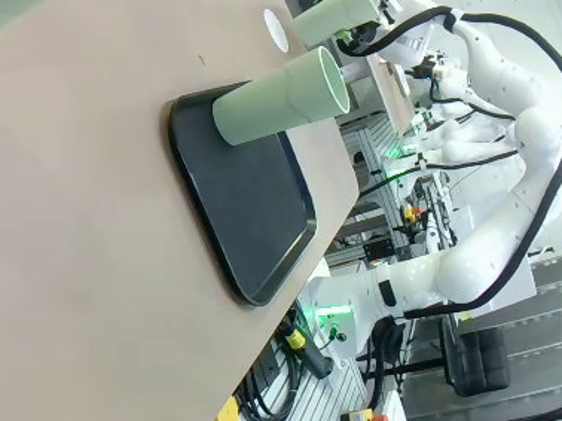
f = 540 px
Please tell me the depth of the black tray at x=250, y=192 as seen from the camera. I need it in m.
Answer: 0.707m.
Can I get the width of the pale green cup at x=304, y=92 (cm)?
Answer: 6.9cm.
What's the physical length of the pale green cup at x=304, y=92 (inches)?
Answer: 6.7in.
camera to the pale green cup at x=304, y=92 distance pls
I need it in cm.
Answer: 58.2cm.
